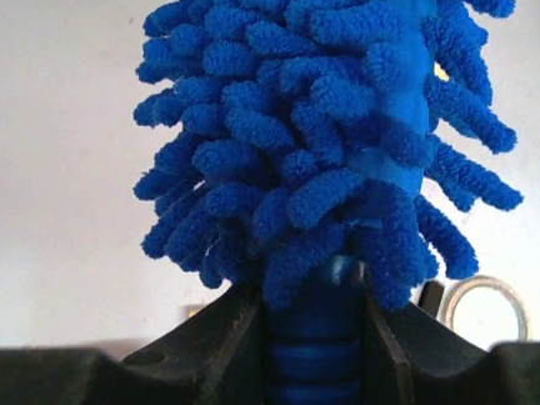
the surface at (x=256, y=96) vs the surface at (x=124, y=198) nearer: surface at (x=256, y=96)
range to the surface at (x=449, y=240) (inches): 4
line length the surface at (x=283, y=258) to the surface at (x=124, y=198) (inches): 15
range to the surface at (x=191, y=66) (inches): 5
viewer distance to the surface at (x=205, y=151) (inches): 4
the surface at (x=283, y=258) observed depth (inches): 4
